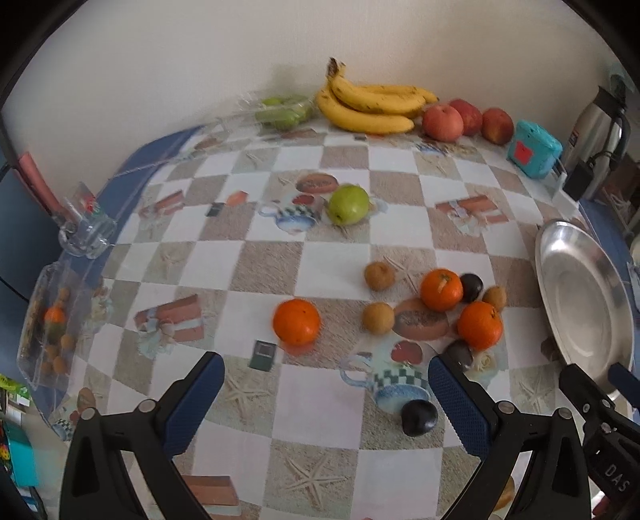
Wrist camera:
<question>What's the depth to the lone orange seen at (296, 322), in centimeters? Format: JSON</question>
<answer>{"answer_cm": 17.4}</answer>
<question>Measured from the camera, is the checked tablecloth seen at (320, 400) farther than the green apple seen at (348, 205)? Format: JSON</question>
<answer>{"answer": false}</answer>
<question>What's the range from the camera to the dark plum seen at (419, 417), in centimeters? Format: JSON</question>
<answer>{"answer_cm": 14.0}</answer>
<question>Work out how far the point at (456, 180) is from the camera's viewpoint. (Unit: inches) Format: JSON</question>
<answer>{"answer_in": 11.0}</answer>
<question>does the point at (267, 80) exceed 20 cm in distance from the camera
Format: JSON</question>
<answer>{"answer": true}</answer>
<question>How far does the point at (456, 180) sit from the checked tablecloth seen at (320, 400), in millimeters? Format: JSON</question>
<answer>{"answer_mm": 311}</answer>
